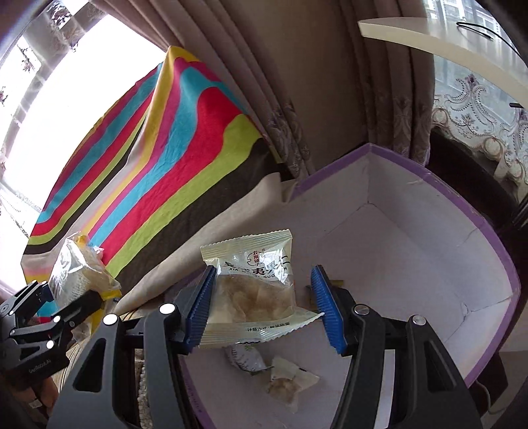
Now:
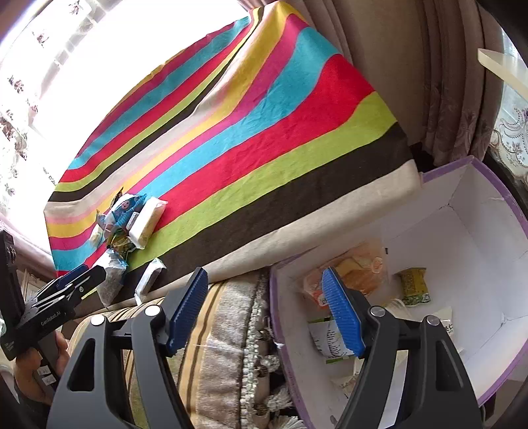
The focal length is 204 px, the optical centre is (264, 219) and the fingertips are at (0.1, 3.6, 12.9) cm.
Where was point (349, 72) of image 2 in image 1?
[216, 104]
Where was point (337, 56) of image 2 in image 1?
[206, 91]
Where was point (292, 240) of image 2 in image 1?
[167, 272]
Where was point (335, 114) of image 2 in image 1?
[211, 147]
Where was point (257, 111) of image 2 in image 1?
[163, 157]
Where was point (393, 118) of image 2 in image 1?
[256, 136]
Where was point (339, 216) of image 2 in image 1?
[198, 246]
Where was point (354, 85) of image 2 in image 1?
[220, 116]
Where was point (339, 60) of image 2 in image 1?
[208, 95]
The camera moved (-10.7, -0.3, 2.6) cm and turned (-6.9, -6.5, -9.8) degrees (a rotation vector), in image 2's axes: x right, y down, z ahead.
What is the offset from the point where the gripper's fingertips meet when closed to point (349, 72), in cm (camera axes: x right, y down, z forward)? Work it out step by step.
Match in image 1: (216, 104)
Lens distortion: too large to triangulate
Depth by eye ~ 17.6 cm
Right of the camera ~ 9.9 cm
Down from the camera ~ -17.1 cm
From the fingertips = (right, down, depth) - fingertips = (9.9, -17.1, 17.6) - (0.1, 3.6, 12.9) = (9.8, -20.7, 4.7) cm
Is that point where the fingertips would close? no
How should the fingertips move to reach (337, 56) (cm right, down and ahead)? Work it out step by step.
Match in image 1: (206, 91)
Lens distortion: too large to triangulate
Depth by eye ~ 17.6 cm
Right of the camera ~ 8.8 cm
Down from the camera ~ -19.8 cm
From the fingertips = (right, down, depth) - fingertips = (8.8, -19.8, 17.6) - (0.1, 3.6, 12.9) = (8.7, -23.4, 4.7) cm
Is that point where the fingertips would close? no
